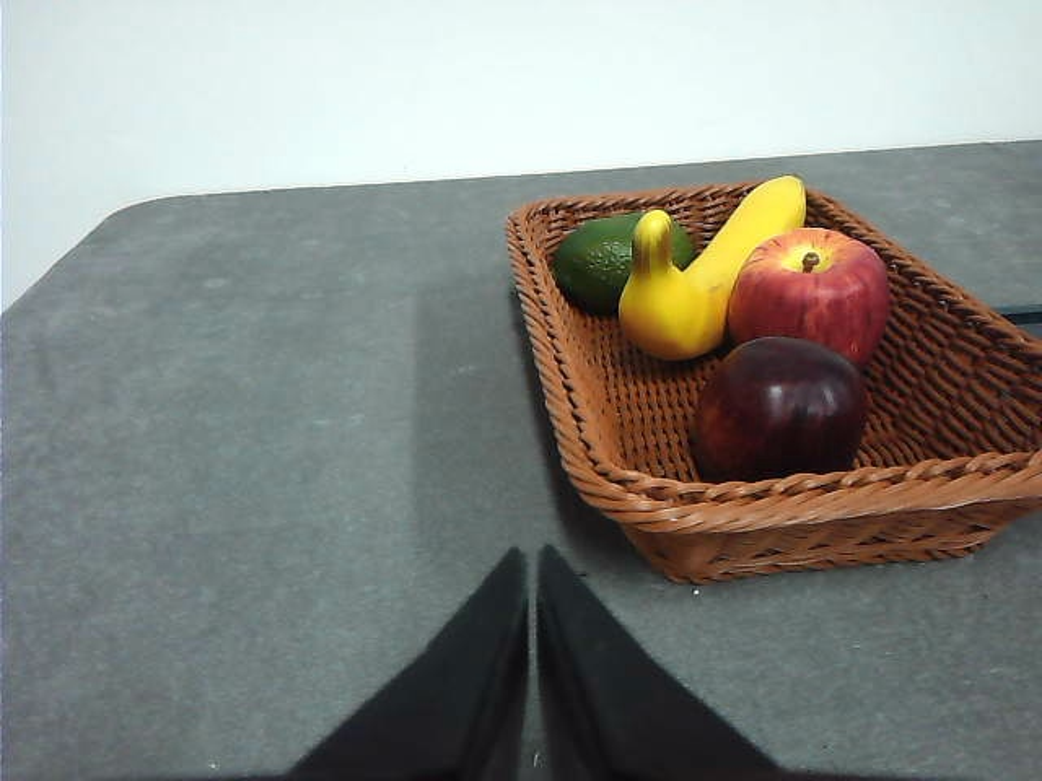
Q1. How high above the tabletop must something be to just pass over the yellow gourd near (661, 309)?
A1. 10.3 cm.

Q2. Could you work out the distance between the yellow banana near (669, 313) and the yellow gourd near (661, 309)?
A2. 0.5 cm.

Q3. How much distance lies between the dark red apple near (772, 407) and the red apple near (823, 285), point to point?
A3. 8.6 cm.

